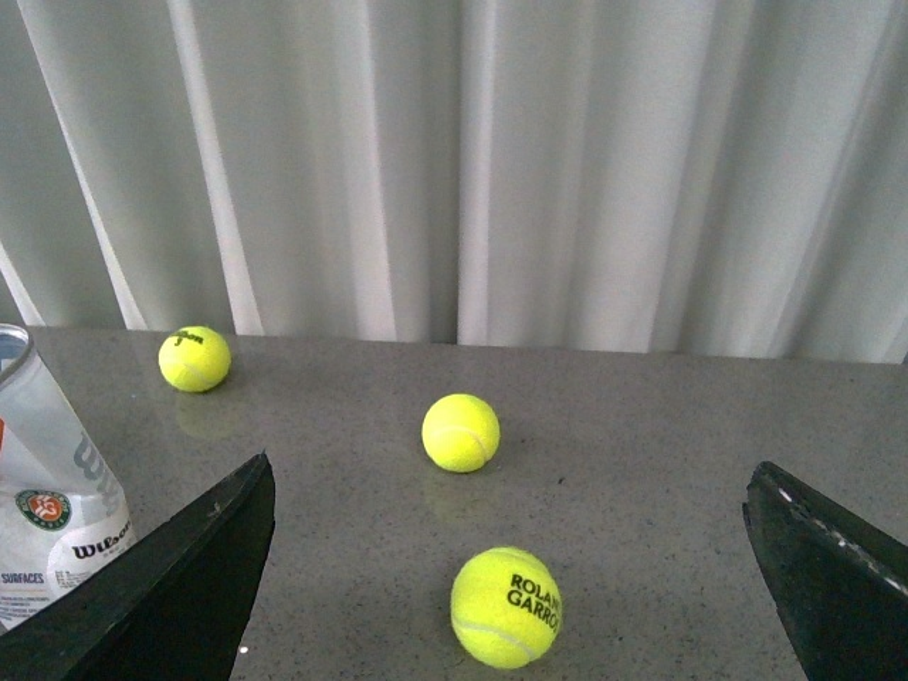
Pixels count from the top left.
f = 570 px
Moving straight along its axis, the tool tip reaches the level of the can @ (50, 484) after 12.4 cm.
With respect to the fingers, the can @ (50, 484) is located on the left.
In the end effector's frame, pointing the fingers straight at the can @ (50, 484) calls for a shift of 20.3 cm to the left and 12.2 cm down.
